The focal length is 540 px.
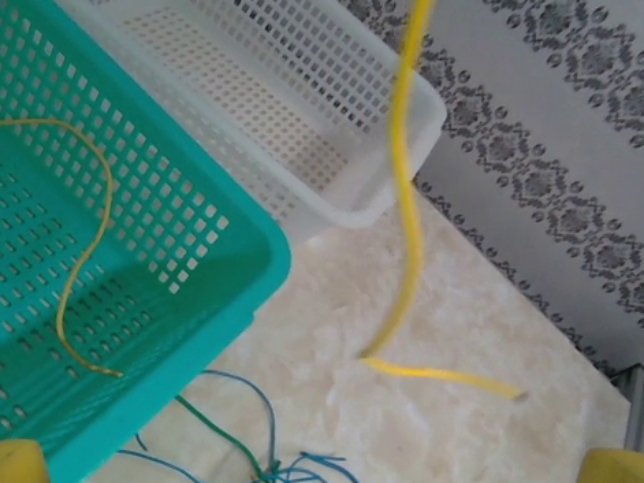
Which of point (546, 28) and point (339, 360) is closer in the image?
point (339, 360)

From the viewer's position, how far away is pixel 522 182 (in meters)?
0.645

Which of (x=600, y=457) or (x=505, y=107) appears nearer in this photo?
(x=600, y=457)

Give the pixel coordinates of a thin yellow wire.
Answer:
(108, 203)

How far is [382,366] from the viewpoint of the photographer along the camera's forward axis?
0.443 meters

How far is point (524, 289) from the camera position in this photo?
700mm

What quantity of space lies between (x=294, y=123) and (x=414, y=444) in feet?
1.103

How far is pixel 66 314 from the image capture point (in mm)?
335

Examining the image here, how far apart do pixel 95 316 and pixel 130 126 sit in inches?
4.90

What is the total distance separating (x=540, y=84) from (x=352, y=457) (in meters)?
0.440

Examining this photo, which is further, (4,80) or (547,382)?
(547,382)

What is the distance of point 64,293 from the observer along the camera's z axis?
300mm

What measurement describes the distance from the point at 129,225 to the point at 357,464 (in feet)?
0.773

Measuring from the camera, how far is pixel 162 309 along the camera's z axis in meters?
0.369

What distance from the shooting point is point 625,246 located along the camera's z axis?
2.017 ft

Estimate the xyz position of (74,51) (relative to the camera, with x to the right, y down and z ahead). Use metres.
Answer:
(-0.154, -0.118, 0.336)

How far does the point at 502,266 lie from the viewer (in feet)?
2.306

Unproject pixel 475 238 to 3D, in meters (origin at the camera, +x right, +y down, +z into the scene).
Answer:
(0.199, -0.003, 0.707)
